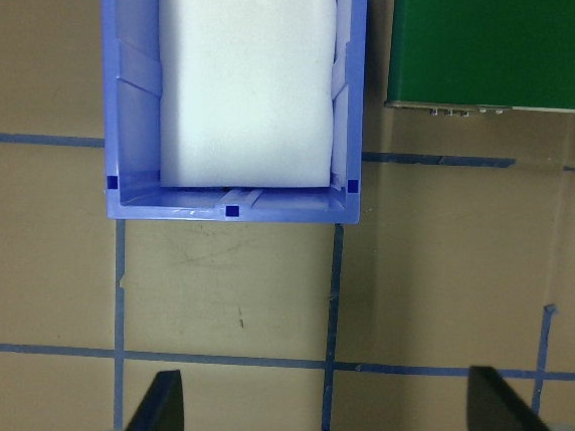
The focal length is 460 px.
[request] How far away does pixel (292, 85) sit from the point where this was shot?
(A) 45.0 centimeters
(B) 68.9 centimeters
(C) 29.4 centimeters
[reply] (A) 45.0 centimeters
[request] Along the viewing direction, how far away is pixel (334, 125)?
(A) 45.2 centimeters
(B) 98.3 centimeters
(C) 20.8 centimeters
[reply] (A) 45.2 centimeters
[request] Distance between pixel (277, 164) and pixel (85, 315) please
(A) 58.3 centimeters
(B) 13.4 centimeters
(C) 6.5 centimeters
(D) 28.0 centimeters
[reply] (D) 28.0 centimeters
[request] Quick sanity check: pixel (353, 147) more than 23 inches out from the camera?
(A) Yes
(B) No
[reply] (B) No
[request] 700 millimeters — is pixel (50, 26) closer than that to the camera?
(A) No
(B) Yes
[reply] (B) Yes
